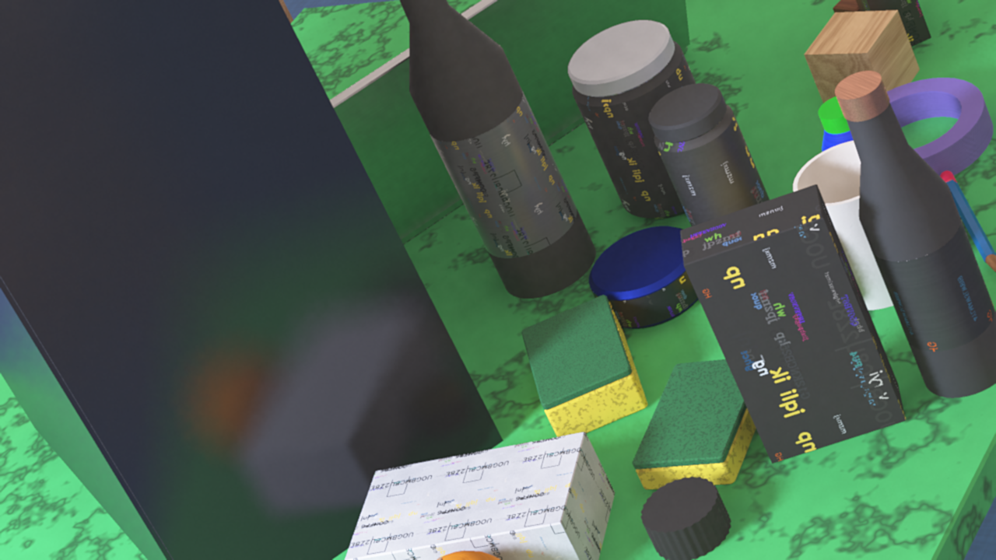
What depth would a depth sensor at the camera report for the surface at [369, 400] in feet?
6.2 ft.
Can you tell if the sponge near [696, 428] is more than 12 ft away from the camera? Reply YES or NO.
NO.
So how far away from us is the cap near [685, 519] in this picture in feet?
5.8 ft.
